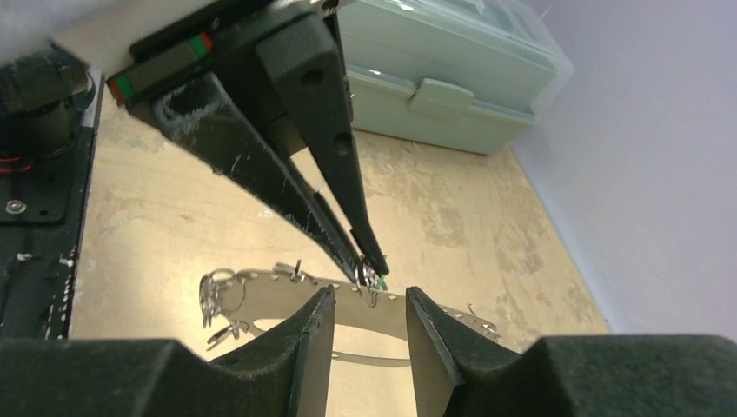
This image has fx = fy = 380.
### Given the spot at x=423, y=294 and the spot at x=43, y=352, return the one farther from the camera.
the spot at x=423, y=294

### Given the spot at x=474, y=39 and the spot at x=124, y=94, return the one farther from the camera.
the spot at x=474, y=39

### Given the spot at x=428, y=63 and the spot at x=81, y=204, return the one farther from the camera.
the spot at x=428, y=63

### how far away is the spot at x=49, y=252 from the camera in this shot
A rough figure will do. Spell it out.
thirty-four centimetres

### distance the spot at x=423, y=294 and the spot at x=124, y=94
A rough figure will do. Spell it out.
ten centimetres

